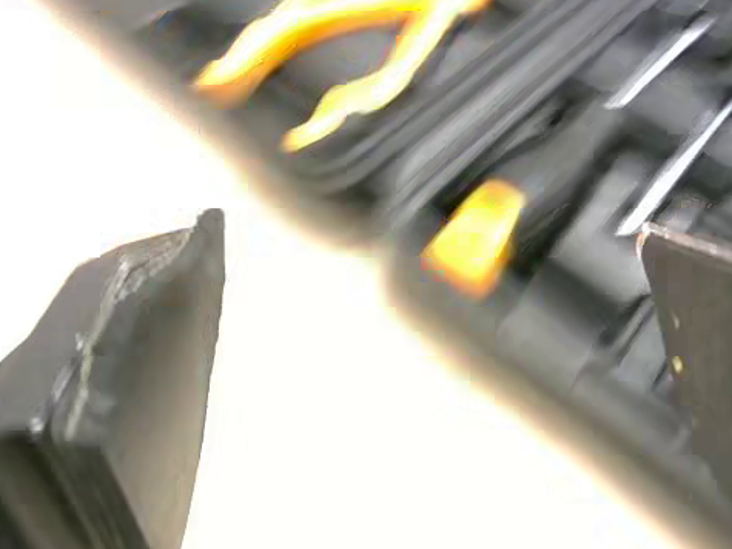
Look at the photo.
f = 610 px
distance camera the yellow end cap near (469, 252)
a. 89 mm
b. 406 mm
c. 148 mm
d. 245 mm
c
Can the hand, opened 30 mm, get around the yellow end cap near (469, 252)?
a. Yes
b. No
a
